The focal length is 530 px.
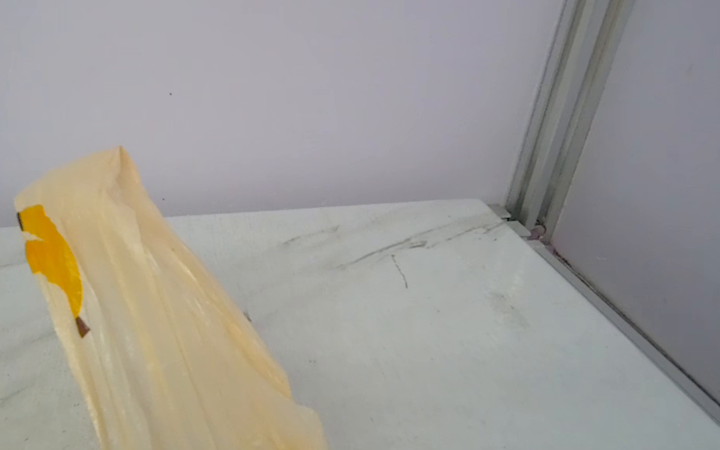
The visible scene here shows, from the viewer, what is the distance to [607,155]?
1.452 feet

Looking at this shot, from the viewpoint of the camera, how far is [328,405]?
25.5cm

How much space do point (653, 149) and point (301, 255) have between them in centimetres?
23.9

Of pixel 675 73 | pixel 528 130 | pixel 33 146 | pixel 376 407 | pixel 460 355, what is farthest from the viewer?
pixel 528 130

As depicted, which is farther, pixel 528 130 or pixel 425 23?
pixel 528 130

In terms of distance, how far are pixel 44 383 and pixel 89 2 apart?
0.232 meters

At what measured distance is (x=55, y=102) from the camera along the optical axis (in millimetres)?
342

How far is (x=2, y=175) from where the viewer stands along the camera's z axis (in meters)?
0.346

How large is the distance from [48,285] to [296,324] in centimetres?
16.6

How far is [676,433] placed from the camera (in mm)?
280

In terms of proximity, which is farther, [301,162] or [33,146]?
[301,162]

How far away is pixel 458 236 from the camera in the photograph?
0.415 meters

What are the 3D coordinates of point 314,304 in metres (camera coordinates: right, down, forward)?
(-0.029, 0.046, 0.321)

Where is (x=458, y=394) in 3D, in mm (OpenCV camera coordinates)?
(47, 81, 277)

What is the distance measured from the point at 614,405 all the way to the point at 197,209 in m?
0.298

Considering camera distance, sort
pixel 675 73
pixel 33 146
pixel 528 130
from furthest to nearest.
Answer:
pixel 528 130 → pixel 675 73 → pixel 33 146

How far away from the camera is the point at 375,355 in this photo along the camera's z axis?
0.954 ft

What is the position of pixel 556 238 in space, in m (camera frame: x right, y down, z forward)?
(0.157, 0.014, 0.496)

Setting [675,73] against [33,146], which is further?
[675,73]

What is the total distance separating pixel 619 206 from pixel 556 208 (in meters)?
0.059

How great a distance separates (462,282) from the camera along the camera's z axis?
1.197 feet

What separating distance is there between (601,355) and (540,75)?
0.225m

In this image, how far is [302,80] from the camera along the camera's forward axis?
15.76 inches
